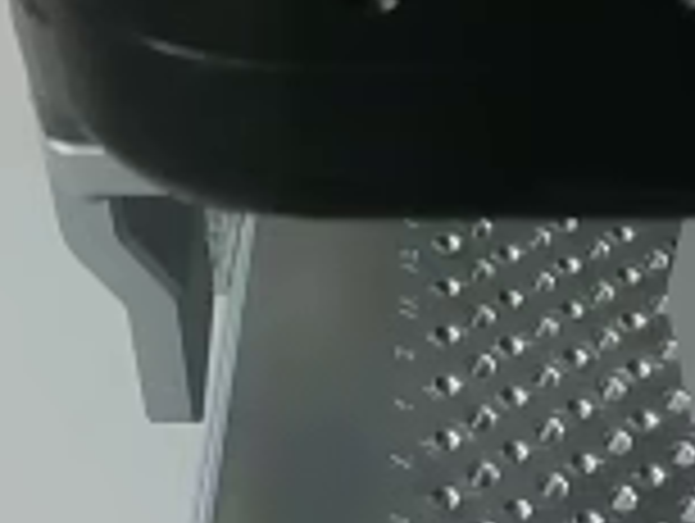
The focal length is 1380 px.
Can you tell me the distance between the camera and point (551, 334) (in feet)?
1.40

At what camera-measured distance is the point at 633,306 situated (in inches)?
17.24

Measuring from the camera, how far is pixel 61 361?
39.4 cm

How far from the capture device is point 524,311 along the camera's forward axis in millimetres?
426

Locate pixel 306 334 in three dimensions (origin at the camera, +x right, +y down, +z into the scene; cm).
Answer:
(-1.2, 2.1, 40.2)

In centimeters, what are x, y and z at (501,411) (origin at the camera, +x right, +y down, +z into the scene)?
(4.5, 4.3, 39.6)

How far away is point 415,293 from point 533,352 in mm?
40

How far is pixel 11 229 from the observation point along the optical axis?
1.416ft

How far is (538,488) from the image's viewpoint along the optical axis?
38.0 centimetres

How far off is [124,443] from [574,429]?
12.8 centimetres

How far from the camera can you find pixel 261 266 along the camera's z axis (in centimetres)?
41.8

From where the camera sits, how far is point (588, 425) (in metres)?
0.40

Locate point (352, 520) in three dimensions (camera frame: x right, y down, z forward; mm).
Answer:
(1, 68, 360)

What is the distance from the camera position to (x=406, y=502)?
36.7 centimetres
